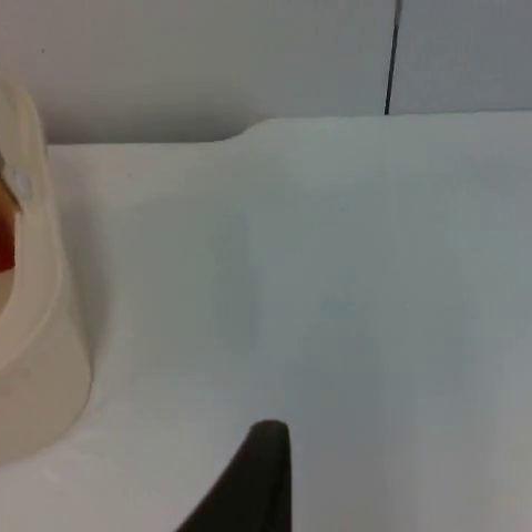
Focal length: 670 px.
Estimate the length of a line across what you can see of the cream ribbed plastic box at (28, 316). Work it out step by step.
True span ≈ 22.8 cm
Endpoints: (28, 95), (28, 452)
Apparent span = 452 - 95 = 357 px
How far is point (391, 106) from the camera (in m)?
0.63
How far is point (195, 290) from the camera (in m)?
0.52
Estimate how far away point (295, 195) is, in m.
0.58
